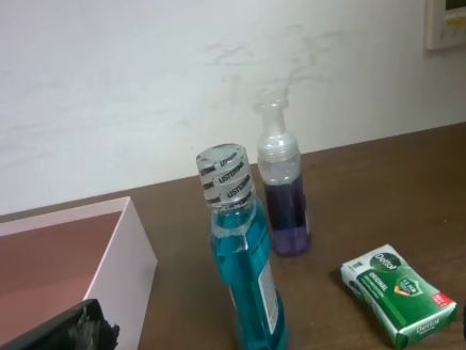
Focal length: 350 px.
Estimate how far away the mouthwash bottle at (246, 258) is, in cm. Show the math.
True size ≈ 3.4 cm
Opposite edges: (218, 264), (269, 255)
Size in the image = √((269 − 218)² + (264 − 255)²) = 52 px
Distance = focal length × true size ÷ size in the image = 350 × 3.4 ÷ 52 = 22.9 cm
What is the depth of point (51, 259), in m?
0.397
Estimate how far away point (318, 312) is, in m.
0.313
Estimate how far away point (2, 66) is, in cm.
52.5
